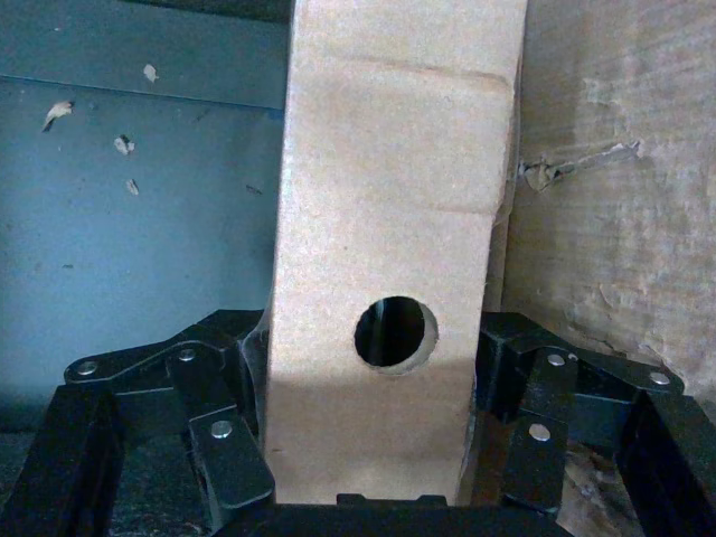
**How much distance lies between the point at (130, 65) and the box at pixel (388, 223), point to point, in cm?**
My estimate is 17.7 cm.

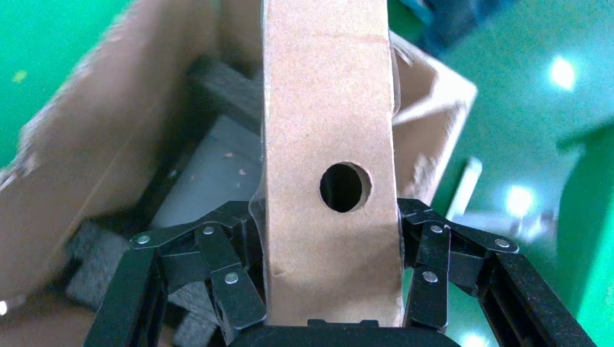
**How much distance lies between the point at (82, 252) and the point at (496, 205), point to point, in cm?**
My estimate is 69.2 cm.

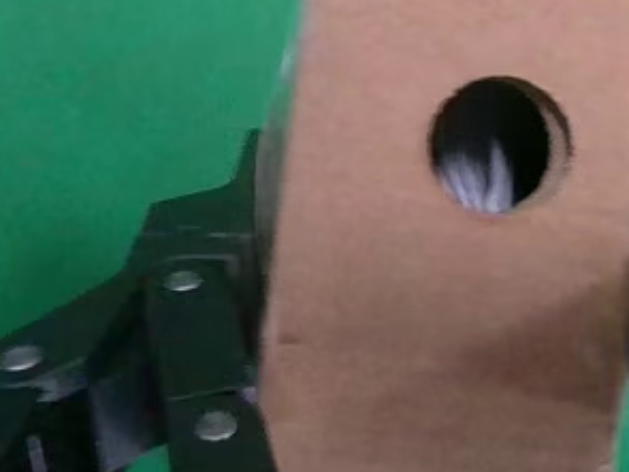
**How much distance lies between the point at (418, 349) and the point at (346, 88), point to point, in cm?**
My estimate is 3.7 cm.

